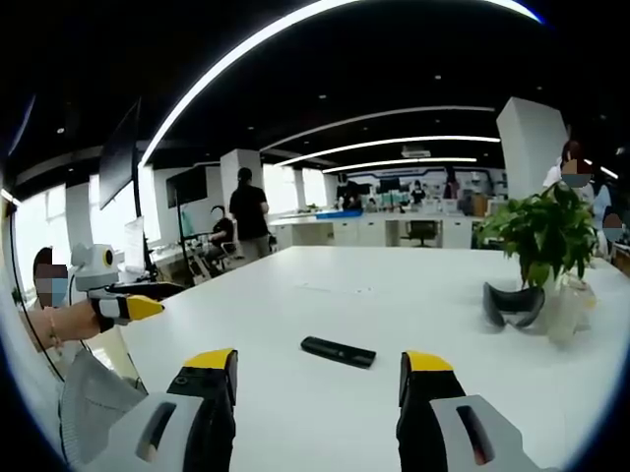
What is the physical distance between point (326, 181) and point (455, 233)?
136.15 inches

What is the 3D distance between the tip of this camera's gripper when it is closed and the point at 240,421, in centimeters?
24.8

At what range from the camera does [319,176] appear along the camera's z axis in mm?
4823

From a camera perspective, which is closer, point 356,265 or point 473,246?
point 356,265

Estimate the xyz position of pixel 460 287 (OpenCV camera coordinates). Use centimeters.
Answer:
(45.0, 11.4, 52.9)

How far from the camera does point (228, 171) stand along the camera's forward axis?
347.9cm

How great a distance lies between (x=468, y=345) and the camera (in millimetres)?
296

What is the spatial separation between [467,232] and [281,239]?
2.582 m

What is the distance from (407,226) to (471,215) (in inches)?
44.76

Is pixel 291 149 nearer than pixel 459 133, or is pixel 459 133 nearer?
pixel 459 133

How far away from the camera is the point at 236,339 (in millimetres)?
430

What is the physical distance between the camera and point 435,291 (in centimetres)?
54.1

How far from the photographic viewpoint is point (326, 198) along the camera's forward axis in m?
4.897

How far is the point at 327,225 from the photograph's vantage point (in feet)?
10.594

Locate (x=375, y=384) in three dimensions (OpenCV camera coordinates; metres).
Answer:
(0.096, 0.214, 0.273)

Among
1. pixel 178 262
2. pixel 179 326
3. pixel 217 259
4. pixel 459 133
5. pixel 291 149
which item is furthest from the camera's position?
pixel 291 149

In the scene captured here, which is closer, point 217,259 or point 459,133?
point 217,259

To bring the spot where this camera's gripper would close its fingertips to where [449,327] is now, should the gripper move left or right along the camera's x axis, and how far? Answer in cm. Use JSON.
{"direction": "right", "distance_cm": 28.3}

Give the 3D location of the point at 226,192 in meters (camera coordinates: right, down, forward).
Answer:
(-1.690, -1.124, 3.595)

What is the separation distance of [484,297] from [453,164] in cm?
482.5

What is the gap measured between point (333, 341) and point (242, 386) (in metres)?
0.206

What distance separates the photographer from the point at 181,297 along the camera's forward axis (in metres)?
0.689

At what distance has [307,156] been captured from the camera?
14.504ft

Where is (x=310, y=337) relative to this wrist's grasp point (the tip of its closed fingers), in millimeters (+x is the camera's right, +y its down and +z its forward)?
(-22, 127, 283)

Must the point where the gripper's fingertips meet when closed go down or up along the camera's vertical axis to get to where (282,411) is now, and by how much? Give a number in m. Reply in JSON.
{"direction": "down", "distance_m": 0.184}

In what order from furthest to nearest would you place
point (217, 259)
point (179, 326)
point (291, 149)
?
point (291, 149) → point (217, 259) → point (179, 326)

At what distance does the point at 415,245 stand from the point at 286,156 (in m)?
3.293
